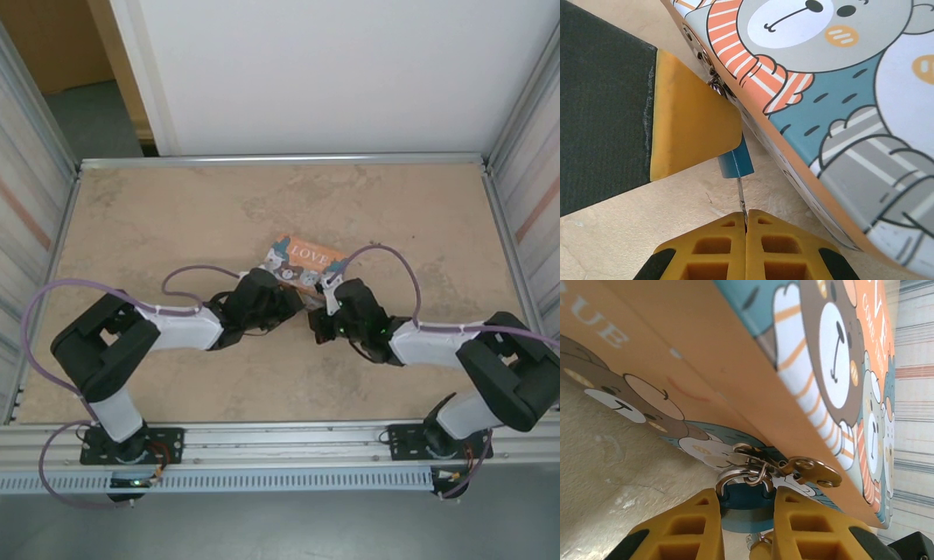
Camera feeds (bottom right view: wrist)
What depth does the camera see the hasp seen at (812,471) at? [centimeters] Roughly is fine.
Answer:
~7 centimeters
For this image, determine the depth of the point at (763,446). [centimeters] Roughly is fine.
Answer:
~7 centimeters
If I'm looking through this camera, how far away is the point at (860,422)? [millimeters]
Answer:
~75 millimeters
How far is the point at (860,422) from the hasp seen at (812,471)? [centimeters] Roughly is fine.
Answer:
~2 centimeters
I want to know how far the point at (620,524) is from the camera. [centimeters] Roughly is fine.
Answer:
~10 centimeters
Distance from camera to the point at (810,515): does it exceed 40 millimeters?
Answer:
yep
